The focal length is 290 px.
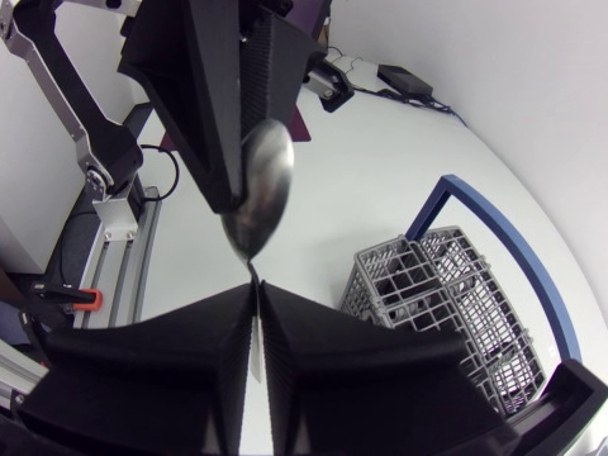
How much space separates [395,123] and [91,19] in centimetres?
225.1

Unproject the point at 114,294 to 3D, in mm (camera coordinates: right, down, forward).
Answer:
(-231, 87, 295)

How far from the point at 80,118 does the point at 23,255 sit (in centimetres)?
137.8

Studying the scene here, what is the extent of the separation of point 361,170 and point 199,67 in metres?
0.536

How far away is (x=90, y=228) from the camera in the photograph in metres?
1.299

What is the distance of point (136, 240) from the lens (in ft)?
1.166

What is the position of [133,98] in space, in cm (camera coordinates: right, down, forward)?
(-174.5, -136.6, 240.4)

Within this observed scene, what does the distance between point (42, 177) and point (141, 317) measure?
4.851ft

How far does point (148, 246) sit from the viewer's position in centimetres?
38.1

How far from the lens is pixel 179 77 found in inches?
3.24

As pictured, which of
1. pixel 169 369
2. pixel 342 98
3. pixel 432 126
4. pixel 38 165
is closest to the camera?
pixel 169 369

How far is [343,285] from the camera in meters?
0.386

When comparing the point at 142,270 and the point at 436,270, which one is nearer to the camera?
the point at 436,270

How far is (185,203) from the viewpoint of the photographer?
46.8 cm

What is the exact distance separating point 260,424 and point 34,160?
165.3 centimetres

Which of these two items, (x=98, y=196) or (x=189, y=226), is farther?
(x=189, y=226)

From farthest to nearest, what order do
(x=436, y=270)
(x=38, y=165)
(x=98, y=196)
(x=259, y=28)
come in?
(x=38, y=165), (x=98, y=196), (x=436, y=270), (x=259, y=28)

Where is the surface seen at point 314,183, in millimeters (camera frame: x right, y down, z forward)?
(21, -83, 533)

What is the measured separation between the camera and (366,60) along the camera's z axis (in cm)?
124.9

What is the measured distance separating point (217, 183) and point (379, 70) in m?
1.193

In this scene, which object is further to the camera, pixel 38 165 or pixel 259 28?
pixel 38 165

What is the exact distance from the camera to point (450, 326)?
226mm

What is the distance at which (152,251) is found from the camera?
392mm
